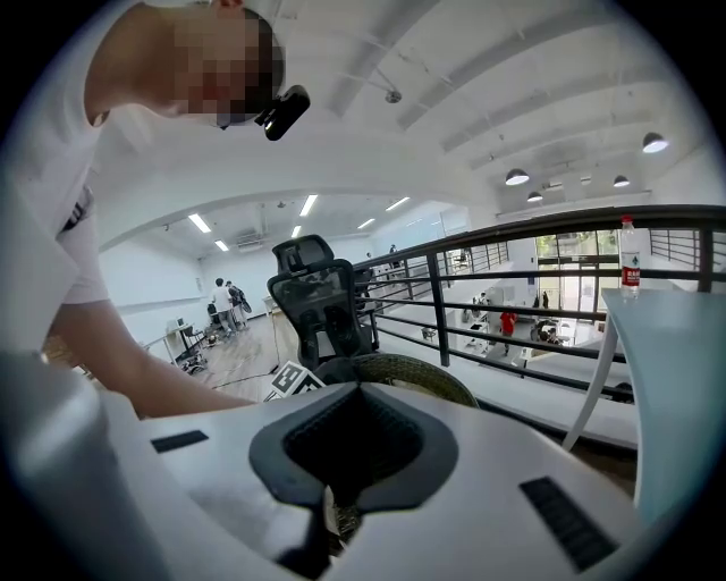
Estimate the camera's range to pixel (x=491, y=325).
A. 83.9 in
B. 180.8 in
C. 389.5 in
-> B
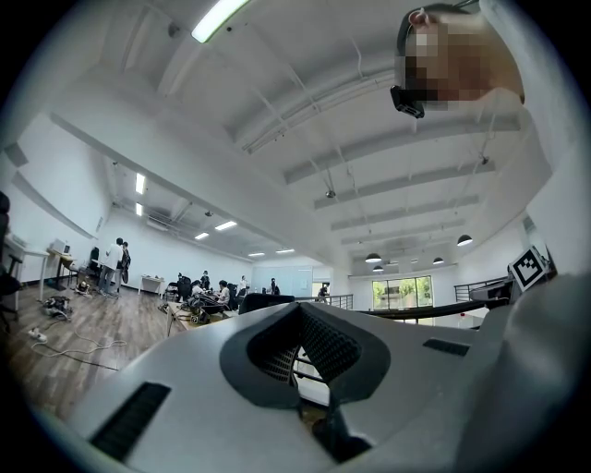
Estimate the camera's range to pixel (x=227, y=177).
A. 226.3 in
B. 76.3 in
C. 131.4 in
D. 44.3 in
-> B
